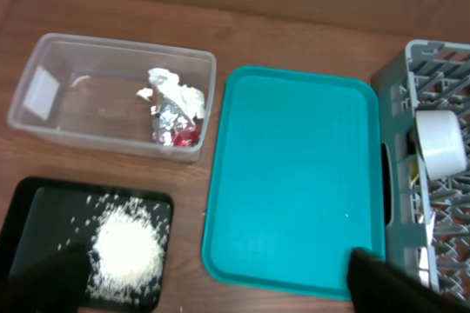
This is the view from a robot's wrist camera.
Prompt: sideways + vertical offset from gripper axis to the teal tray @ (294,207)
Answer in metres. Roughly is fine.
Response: It's 0.13 metres to the right and 0.23 metres down.

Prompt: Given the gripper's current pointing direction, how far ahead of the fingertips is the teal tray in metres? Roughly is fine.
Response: Approximately 0.34 metres.

